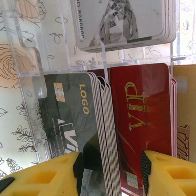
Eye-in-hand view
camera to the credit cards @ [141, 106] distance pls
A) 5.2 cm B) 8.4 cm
B
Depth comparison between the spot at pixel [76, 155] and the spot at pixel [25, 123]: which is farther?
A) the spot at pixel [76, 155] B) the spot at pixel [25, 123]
B
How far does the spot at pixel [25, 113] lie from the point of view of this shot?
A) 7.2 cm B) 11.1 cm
B
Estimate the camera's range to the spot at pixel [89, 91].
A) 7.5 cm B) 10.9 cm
A
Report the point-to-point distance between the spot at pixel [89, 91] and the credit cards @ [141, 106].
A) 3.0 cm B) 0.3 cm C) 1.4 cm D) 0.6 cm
A
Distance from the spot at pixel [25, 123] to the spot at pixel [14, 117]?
0.8 cm
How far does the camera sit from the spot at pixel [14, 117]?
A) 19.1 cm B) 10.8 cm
B
